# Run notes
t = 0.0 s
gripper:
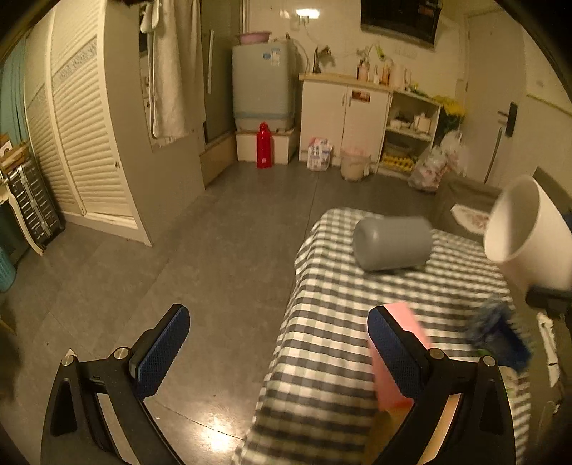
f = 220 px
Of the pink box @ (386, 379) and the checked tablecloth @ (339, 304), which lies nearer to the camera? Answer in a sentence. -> Between the pink box @ (386, 379) and the checked tablecloth @ (339, 304), the lens is nearest to the pink box.
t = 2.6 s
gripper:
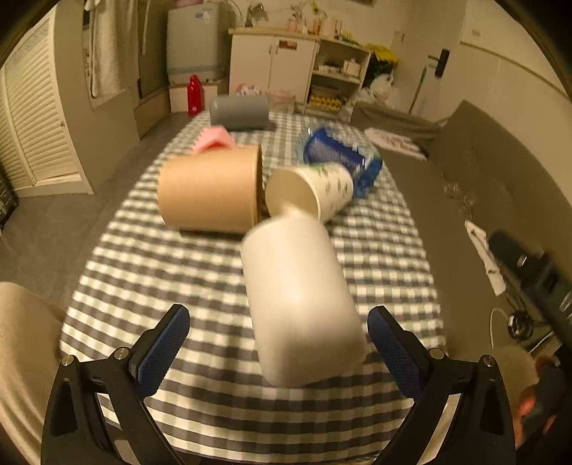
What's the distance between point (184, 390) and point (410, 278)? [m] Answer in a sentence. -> The straight-line distance between point (184, 390) and point (410, 278) is 0.237 m.
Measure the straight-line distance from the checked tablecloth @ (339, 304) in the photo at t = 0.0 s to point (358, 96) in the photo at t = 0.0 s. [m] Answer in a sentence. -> A straight line from the checked tablecloth @ (339, 304) in the photo at t = 0.0 s to point (358, 96) in the photo at t = 0.0 s would be 1.735 m long.
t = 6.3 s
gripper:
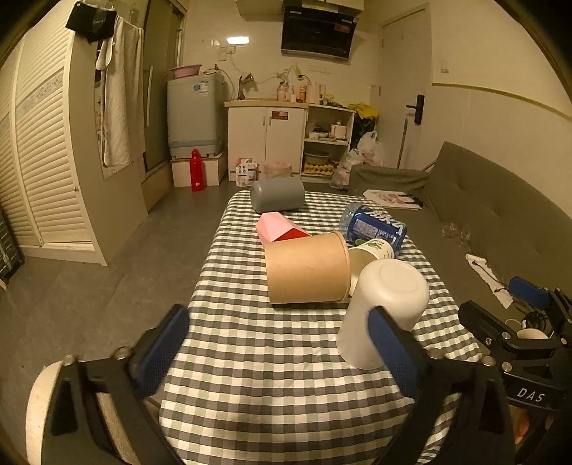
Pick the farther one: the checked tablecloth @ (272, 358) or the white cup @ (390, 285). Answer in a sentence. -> Depth comparison of the checked tablecloth @ (272, 358) and the white cup @ (390, 285): the farther is the checked tablecloth.
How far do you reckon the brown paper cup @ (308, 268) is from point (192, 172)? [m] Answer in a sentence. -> The brown paper cup @ (308, 268) and point (192, 172) are 1.854 m apart.
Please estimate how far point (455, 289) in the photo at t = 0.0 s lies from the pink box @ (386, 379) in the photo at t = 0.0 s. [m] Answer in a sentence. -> As the crow flies, point (455, 289) in the photo at t = 0.0 s to the pink box @ (386, 379) in the photo at t = 0.0 s is 0.201 m.
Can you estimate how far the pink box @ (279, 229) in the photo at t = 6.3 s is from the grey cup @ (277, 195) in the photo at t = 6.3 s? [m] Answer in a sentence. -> The real-world distance between the grey cup @ (277, 195) in the photo at t = 6.3 s and the pink box @ (279, 229) in the photo at t = 6.3 s is approximately 0.155 m.
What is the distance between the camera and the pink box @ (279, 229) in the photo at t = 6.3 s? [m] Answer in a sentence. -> The camera's distance to the pink box @ (279, 229) in the photo at t = 6.3 s comes out to 0.297 m.
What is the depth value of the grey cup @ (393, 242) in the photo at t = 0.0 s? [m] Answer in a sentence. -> Looking through the camera, the grey cup @ (393, 242) in the photo at t = 0.0 s is about 0.239 m away.
